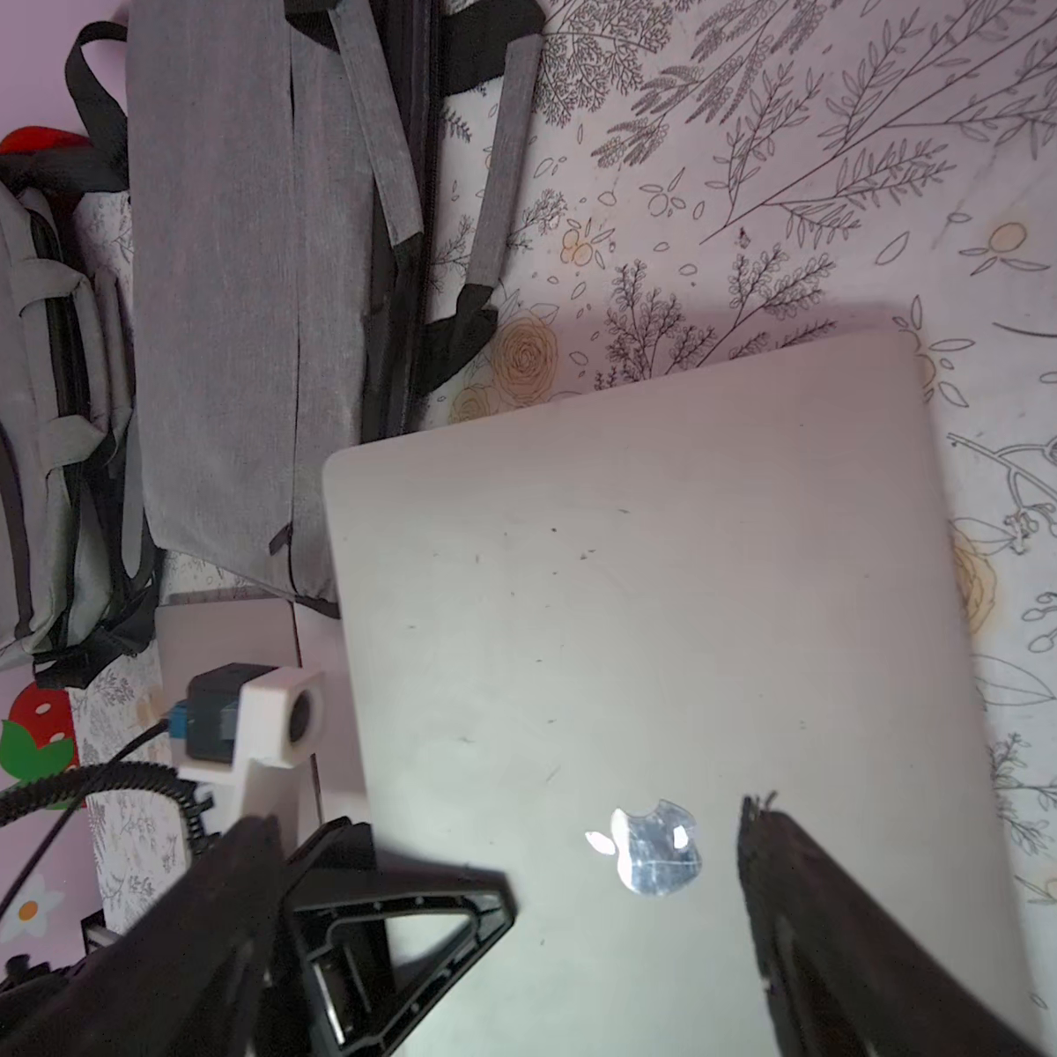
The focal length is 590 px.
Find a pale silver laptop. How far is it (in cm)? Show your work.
Pixel: (650, 592)
Edge pixels: (366, 774), (973, 682)
Apparent size = √((973 - 366)² + (774 - 682)²) = 614 px
Physical size ≈ 20.8 cm
Distance from the camera = focal length · physical size / apparent size = 590 · 20.8 / 614 = 20.0 cm
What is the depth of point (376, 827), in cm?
22.0
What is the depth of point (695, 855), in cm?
19.6
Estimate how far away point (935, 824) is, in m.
0.19
